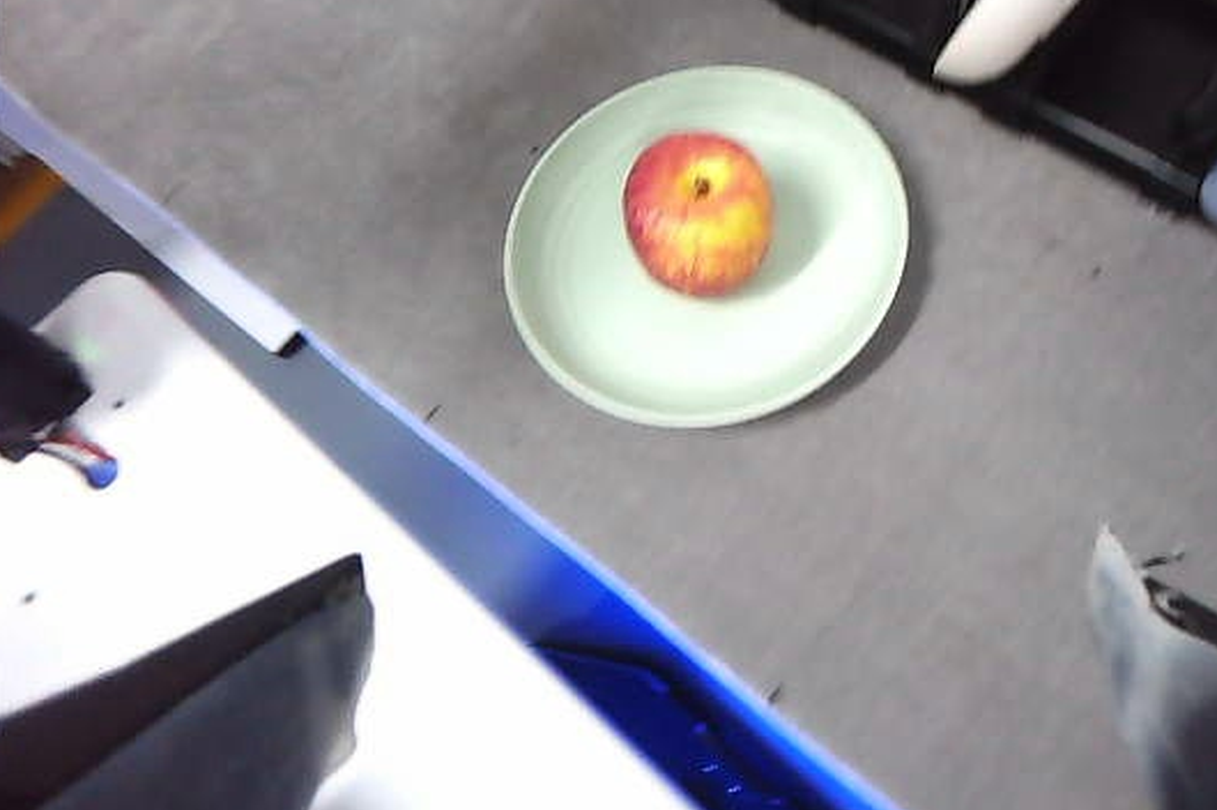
The physical width of the plate seen at (794,272) comes out to 19.8 cm.
The depth of the plate seen at (794,272) is 51.2 cm.
